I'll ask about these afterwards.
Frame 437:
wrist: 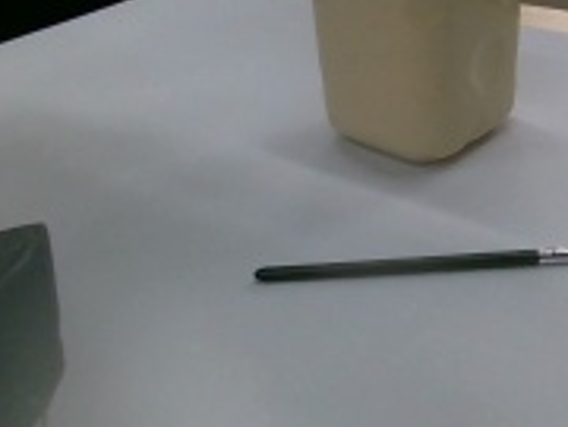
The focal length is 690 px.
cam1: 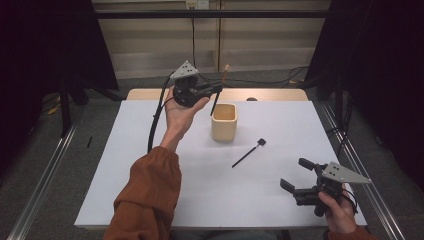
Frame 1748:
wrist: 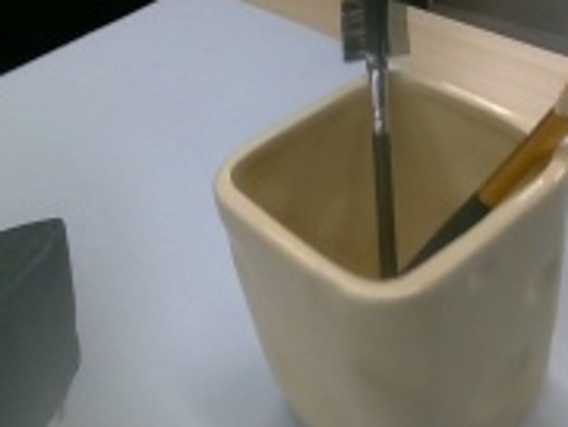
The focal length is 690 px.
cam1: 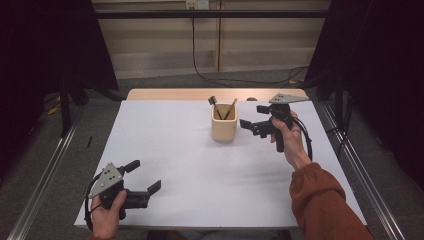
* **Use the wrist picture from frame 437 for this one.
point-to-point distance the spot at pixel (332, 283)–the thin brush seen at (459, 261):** 5.1 centimetres
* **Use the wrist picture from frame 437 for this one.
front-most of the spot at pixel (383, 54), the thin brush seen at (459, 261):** the thin brush seen at (459, 261)
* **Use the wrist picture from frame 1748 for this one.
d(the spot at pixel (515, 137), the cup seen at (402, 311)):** 7.1 centimetres
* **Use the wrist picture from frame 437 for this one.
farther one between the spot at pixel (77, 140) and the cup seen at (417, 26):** the spot at pixel (77, 140)
